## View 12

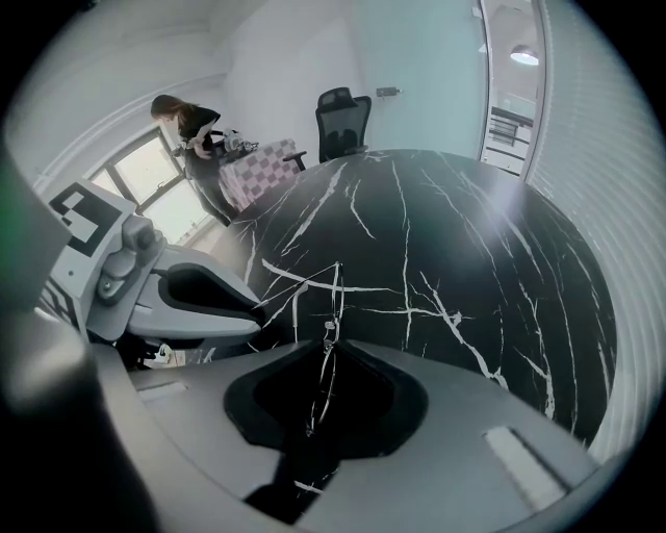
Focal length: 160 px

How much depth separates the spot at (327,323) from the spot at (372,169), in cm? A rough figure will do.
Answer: 22 centimetres
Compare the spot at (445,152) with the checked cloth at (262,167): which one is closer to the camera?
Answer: the spot at (445,152)
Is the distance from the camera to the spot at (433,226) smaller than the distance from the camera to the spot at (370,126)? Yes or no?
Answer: yes
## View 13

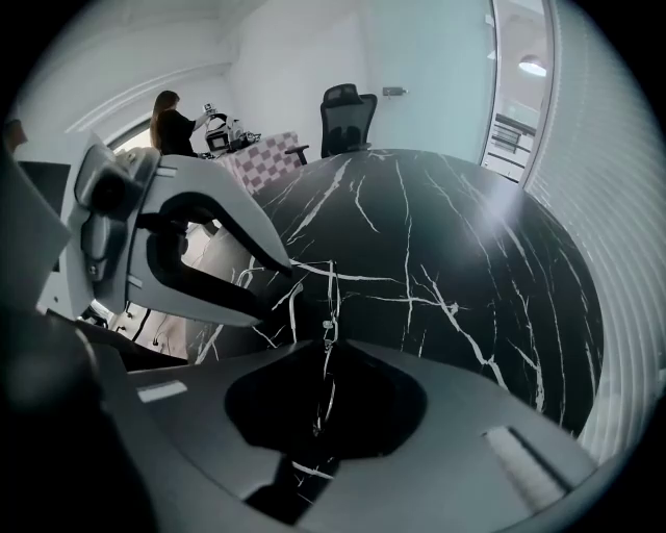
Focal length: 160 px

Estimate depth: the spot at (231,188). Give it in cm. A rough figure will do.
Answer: 8 centimetres
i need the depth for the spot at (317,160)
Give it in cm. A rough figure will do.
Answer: 49 centimetres
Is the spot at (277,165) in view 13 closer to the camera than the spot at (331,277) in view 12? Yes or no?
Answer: no
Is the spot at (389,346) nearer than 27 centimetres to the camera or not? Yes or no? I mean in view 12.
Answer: yes
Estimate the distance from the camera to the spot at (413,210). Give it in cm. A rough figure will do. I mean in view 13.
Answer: 23 centimetres
